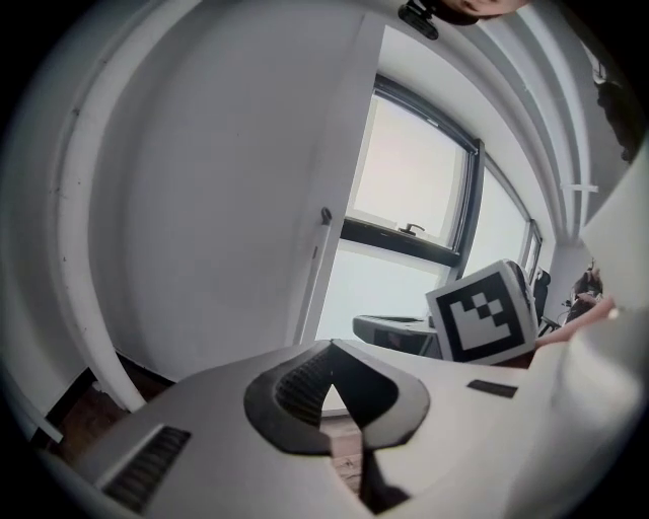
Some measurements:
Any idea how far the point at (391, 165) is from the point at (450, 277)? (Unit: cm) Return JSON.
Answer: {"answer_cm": 78.3}
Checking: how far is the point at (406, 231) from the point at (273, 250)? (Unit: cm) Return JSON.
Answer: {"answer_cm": 69.5}
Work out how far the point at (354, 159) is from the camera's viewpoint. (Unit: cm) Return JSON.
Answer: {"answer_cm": 32.5}
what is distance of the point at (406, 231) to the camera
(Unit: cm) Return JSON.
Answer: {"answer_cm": 75.5}
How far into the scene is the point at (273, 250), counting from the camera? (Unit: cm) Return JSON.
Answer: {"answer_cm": 35.8}
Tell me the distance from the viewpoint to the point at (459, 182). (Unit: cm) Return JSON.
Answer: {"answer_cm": 73.4}
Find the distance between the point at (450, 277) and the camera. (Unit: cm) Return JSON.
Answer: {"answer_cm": 84.0}
